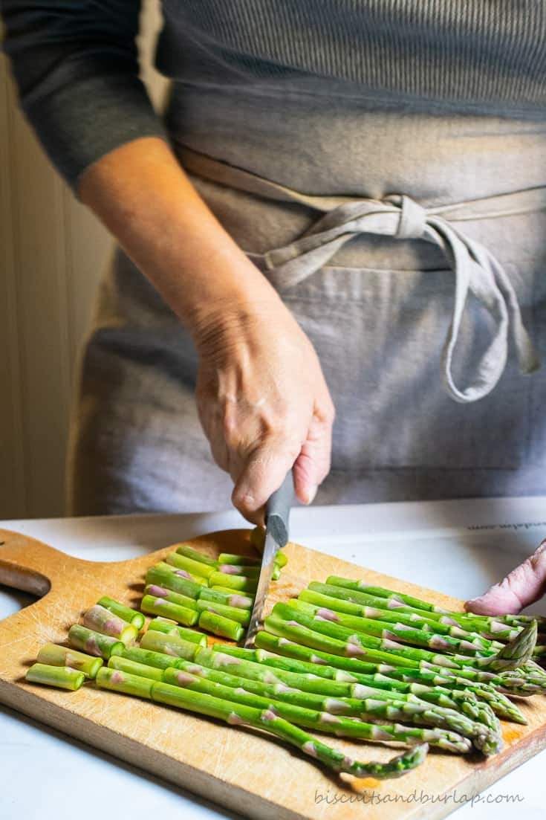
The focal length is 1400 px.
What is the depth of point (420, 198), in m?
1.014
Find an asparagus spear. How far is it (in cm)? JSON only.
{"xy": [262, 722], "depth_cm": 70.9}
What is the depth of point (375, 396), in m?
1.081
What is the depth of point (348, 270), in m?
1.027
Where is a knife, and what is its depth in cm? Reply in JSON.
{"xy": [270, 549], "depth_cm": 83.8}
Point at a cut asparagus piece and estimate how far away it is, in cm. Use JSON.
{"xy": [310, 714], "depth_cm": 71.3}
